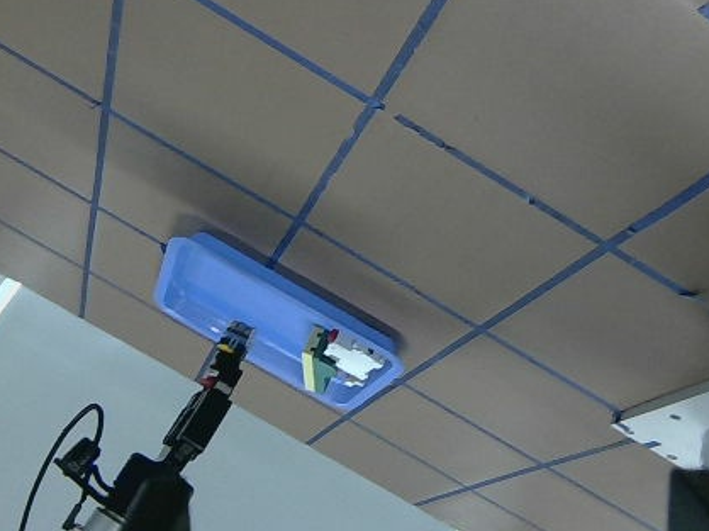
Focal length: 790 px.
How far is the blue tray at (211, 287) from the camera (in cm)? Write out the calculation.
Physical span ≈ 33.2 cm
Opposite edges: (163, 260), (384, 386)
Span in pixels = sqrt((384 - 163)^2 + (386 - 260)^2) = 254 px
Distance from the camera = focal length * physical span / span in pixels = 790 * 33.2 / 254 = 103.3 cm
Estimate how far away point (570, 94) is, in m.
0.57
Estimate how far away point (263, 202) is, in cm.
86.3
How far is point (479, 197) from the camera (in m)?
0.71
